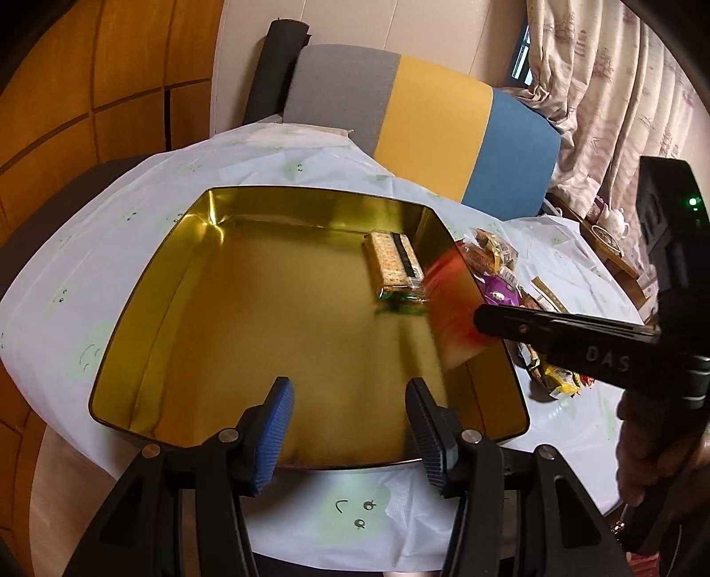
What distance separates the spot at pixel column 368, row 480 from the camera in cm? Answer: 15.4 centimetres.
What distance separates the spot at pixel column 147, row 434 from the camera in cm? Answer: 13.8 centimetres.
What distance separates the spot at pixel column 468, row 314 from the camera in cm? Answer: 21.9 centimetres.
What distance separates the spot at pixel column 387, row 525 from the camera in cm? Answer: 13.6 centimetres.
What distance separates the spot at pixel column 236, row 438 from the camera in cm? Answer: 7.5 centimetres.
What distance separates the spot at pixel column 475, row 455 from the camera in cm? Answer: 6.6 centimetres.
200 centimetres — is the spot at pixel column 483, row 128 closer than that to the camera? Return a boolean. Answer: True
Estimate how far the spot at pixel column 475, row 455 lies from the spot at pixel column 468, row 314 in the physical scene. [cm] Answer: 17.1 centimetres.
